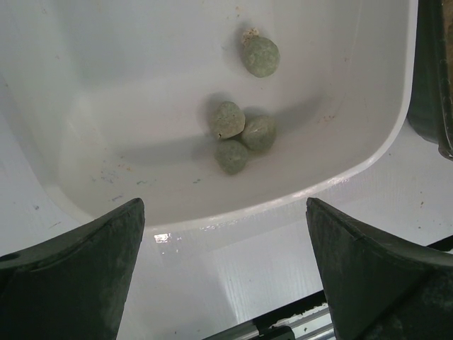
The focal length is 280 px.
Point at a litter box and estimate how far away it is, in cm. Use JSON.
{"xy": [115, 83], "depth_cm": 22.9}
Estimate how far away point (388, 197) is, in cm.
34.2
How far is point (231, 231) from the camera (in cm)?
29.7
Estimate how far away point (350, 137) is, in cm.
24.7
